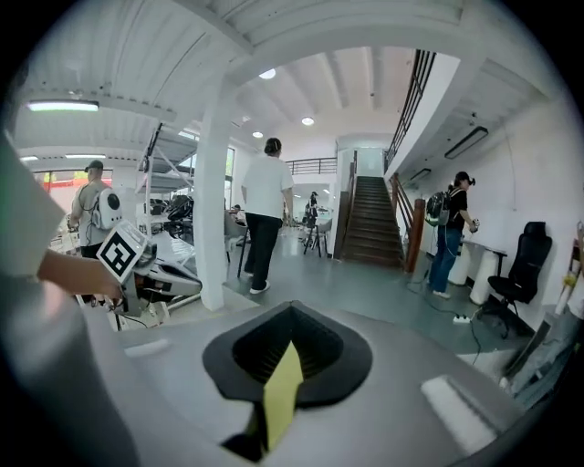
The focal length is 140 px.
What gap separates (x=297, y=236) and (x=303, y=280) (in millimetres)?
2894

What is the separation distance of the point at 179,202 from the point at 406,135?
13.175ft

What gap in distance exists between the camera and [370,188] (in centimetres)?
448.5

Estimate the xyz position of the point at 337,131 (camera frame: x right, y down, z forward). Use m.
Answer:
(2.249, -5.144, 5.765)

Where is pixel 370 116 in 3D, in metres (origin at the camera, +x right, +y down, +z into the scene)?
(3.729, -5.615, 4.794)

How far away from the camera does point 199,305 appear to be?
4.493 feet

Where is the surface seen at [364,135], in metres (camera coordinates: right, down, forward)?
(3.633, -4.991, 5.572)

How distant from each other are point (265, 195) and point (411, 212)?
9.012 feet

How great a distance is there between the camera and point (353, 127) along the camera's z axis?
537.6 cm

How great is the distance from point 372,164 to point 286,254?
679.2cm

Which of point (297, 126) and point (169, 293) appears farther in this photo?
point (297, 126)

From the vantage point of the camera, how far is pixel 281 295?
1.353 m

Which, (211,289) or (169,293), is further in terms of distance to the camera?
(211,289)

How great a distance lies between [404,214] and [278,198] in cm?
309.4

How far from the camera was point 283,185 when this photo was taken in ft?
4.280

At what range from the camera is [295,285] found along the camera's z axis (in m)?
1.566

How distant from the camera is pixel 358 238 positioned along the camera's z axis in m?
2.854

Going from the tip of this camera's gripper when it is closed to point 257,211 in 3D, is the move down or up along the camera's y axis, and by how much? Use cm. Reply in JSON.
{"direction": "up", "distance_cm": 28.9}

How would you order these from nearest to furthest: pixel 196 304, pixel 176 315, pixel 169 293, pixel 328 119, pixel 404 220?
pixel 169 293 < pixel 176 315 < pixel 196 304 < pixel 404 220 < pixel 328 119

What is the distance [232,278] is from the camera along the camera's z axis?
5.172 feet

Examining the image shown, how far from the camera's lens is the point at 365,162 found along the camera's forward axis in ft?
20.527

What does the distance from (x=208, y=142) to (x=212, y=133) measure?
10.6 centimetres

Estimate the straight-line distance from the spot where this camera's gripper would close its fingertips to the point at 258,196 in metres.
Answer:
1.329

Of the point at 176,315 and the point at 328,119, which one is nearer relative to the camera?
the point at 176,315

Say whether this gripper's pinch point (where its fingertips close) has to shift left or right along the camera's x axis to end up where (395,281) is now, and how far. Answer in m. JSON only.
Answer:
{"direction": "right", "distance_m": 1.522}

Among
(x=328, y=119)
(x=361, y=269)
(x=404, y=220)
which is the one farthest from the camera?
(x=328, y=119)

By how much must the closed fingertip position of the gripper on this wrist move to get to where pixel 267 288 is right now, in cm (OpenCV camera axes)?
(-26.2, 54.6, 135.6)
